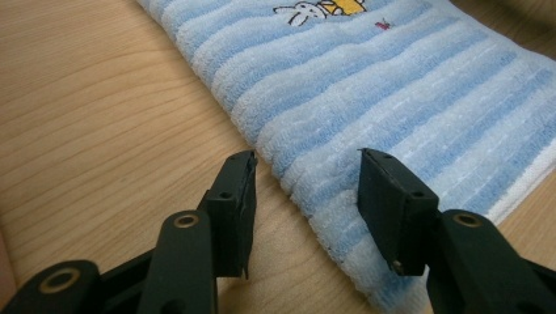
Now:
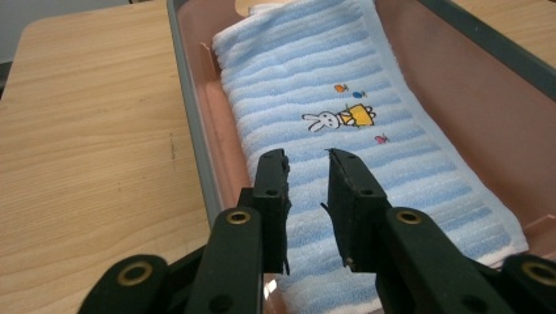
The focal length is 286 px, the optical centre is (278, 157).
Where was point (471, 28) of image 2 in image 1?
out of view
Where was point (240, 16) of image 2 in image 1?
out of view
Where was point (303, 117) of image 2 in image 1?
moved
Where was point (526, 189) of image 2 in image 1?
out of view
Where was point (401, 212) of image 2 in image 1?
on the gripper
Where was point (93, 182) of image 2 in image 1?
out of view
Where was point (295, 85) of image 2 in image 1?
out of view
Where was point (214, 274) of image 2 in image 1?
on the gripper
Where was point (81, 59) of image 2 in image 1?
out of view
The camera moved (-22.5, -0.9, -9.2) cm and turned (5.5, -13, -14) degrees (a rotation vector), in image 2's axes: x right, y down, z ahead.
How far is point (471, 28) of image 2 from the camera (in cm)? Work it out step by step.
Match in image 1: out of view, so can't triangulate
Estimated depth ≈ 18.8 cm
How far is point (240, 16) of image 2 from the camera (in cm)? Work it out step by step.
Match in image 1: out of view, so can't triangulate
Estimated depth ≈ 25.9 cm
